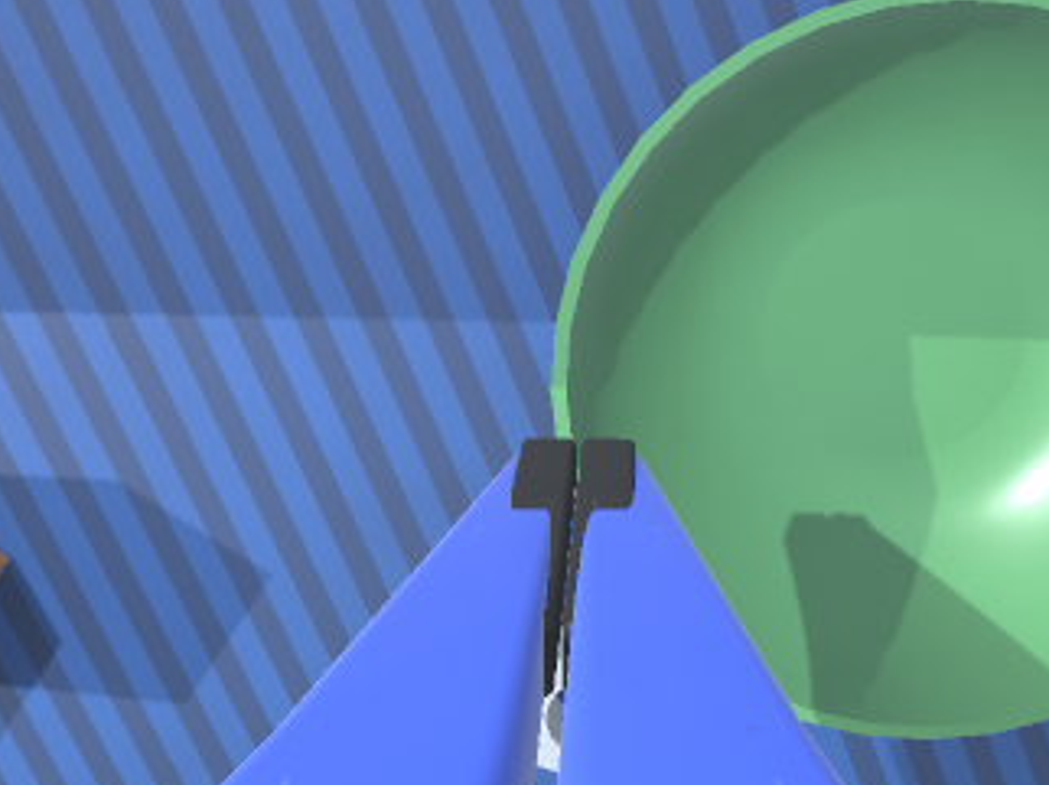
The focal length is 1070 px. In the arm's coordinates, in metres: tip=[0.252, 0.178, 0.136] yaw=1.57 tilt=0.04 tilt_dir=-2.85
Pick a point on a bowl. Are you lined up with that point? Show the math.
Bowl: at (959, 350)
Spot straight below the gripper: (601, 311)
Gap right in the picture ≈ 0.085 m
Gap up in the picture ≈ -0.015 m
Picture right, in the arm's axes = (cos(yaw), sin(yaw)) = (cos(1.57), sin(1.57)) = (0.001, 1.000)
Picture up, in the arm's axes = (-sin(yaw), cos(yaw)) = (-1.000, 0.001)
Move = gap right · picture right + gap up · picture up = 0.085 · (0.001, 1.000) + (-0.015) · (-1.000, 0.001) = (0.015, 0.085) m
Target = tip + move = (0.252, 0.178) + (0.015, 0.085) = (0.267, 0.263) m
Length of the move = √(0.015² + 0.085²) = 0.086 m
Lined up (within 0.02 m)? 0.086 ≥ 0.02, so no
